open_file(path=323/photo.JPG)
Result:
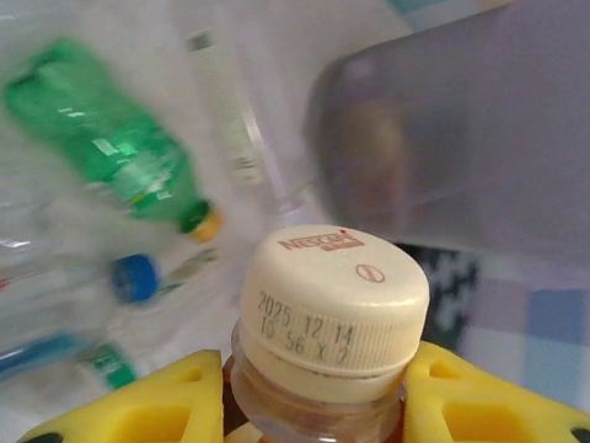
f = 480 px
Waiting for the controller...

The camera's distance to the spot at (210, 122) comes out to forty centimetres.
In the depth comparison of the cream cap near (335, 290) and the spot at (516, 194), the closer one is the cream cap near (335, 290).
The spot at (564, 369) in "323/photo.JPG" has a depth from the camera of seventy-three centimetres.
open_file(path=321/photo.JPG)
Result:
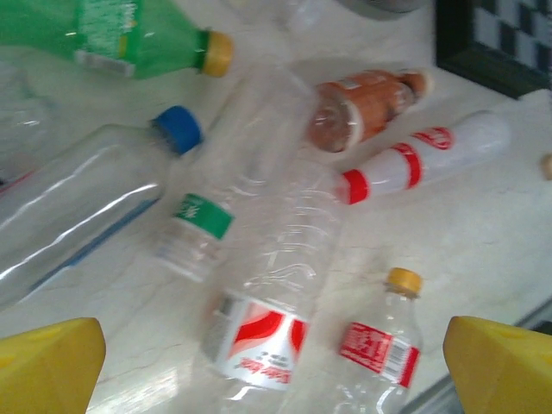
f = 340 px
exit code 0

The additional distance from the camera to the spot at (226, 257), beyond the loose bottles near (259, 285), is five centimetres.
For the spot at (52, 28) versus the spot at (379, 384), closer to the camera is the spot at (52, 28).
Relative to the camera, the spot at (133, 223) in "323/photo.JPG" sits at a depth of thirty-six centimetres.
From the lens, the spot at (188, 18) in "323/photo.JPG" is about thirty-eight centimetres away.
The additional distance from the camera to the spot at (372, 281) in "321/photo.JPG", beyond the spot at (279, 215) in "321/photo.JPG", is nine centimetres.
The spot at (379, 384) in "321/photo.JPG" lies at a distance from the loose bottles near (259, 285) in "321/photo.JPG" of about thirteen centimetres.
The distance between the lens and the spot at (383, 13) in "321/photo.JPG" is thirty-six centimetres.
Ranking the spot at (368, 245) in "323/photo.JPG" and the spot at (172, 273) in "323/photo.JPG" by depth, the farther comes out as the spot at (172, 273) in "323/photo.JPG".
